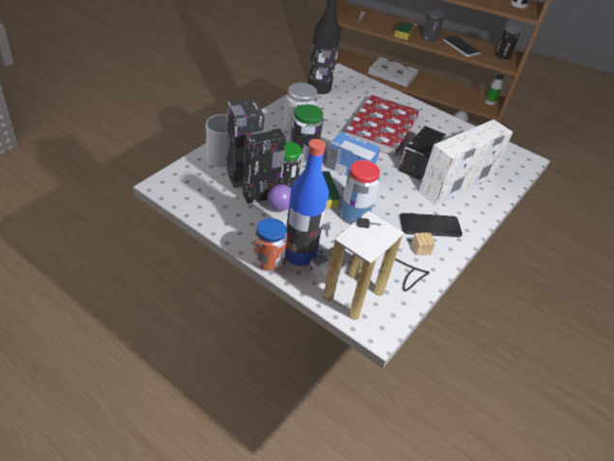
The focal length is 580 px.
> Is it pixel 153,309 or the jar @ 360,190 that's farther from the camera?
The farther one is pixel 153,309.
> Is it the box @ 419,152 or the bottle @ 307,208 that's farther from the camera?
The farther one is the box.
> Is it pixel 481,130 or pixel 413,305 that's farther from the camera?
The farther one is pixel 481,130.
